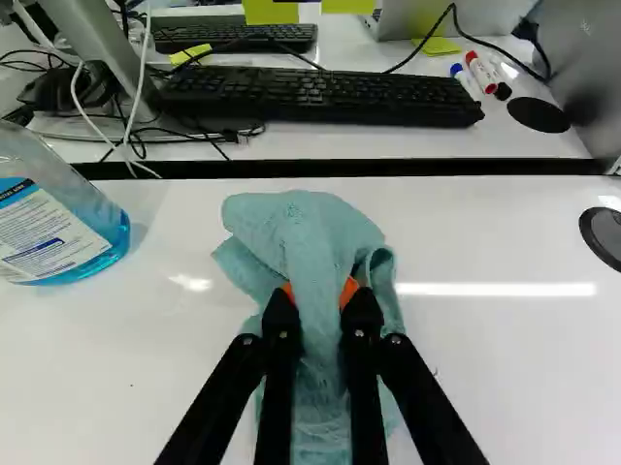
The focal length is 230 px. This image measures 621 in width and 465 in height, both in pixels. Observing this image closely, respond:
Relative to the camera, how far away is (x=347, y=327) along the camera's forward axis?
121mm

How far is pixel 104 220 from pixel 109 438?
0.172 meters

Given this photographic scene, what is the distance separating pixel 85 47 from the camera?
235mm

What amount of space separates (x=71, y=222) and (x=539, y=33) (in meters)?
0.705

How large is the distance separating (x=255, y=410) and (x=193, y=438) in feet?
0.331

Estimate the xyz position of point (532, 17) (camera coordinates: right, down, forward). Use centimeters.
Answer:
(40.4, -42.7, 41.5)

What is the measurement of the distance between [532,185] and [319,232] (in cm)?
30.6

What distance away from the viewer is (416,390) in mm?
98

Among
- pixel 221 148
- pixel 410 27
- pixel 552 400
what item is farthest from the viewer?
pixel 410 27

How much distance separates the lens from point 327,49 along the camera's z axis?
0.453m

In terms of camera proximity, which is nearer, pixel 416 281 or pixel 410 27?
pixel 416 281

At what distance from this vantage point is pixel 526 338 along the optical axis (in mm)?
193

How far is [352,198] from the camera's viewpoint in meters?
0.270

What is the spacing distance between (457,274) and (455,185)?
119mm

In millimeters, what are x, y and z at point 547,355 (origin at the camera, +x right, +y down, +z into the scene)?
(187, 93, 186)

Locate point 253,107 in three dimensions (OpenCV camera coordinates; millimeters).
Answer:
(-88, -180, 308)

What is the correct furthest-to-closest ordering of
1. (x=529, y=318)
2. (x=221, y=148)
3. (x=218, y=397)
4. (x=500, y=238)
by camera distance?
(x=221, y=148), (x=500, y=238), (x=529, y=318), (x=218, y=397)

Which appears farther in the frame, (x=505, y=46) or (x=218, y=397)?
(x=505, y=46)

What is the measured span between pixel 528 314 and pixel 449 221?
0.109m

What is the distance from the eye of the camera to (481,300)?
0.685 feet

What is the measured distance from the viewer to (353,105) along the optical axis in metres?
0.307

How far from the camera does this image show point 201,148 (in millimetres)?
307

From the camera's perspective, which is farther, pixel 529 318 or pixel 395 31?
pixel 395 31
